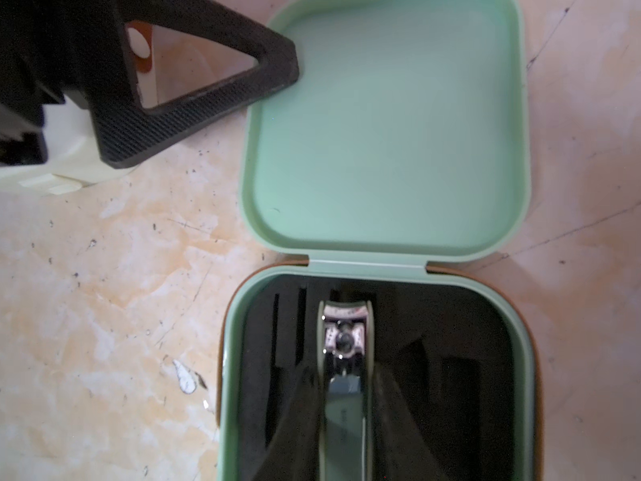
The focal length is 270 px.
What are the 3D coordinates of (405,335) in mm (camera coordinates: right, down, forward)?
(34, 35, 104)

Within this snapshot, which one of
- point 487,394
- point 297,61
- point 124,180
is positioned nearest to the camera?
point 487,394

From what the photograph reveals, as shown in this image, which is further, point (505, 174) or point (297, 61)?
point (297, 61)

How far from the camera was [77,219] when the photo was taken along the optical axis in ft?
0.53

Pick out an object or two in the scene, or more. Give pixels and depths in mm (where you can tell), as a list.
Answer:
- silver nail clipper (346, 332): 96 mm
- cream case (51, 166)
- mint green case (230, 395): 123 mm

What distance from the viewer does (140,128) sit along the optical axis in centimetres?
10.2

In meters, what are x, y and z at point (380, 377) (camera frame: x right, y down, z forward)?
(0.020, 0.042, 0.089)

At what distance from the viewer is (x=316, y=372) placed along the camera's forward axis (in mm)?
96

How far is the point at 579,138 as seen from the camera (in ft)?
0.31

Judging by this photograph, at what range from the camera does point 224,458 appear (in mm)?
121

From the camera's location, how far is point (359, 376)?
0.310 feet

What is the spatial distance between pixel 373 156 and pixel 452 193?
0.117 ft

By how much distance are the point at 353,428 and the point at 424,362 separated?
3.5 centimetres

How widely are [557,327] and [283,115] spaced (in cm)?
13.9

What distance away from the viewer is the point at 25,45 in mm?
86

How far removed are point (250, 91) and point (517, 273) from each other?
0.13 meters

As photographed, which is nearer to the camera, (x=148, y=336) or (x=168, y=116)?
(x=168, y=116)

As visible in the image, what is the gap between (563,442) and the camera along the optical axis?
9.2 centimetres
